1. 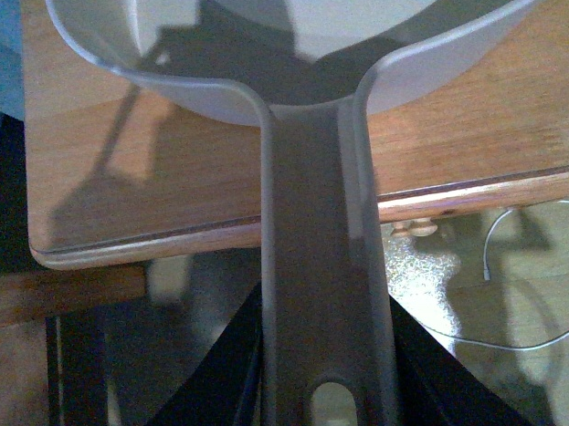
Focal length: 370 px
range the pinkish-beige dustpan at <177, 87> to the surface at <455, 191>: 5 inches
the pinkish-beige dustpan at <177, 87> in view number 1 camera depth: 4 inches
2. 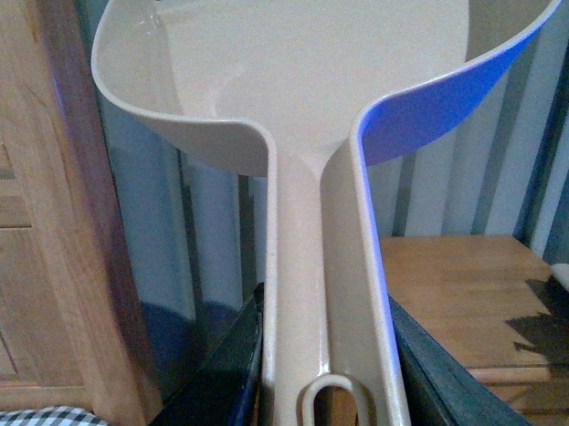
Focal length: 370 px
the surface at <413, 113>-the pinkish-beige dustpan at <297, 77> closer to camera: the surface at <413, 113>
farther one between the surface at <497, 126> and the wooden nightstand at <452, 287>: the surface at <497, 126>
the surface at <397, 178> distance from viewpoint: 33 inches
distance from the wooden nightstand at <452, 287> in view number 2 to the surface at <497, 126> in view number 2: 15 inches
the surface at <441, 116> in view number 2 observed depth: 5 inches
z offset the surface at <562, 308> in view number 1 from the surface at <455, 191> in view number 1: 17 inches
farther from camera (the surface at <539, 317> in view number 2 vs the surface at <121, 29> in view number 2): the surface at <539, 317> in view number 2
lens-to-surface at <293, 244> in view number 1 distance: 4 inches
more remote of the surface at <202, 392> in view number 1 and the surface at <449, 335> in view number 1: the surface at <449, 335> in view number 1
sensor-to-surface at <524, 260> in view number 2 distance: 30 inches
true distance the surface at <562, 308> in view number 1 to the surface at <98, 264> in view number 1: 28 inches
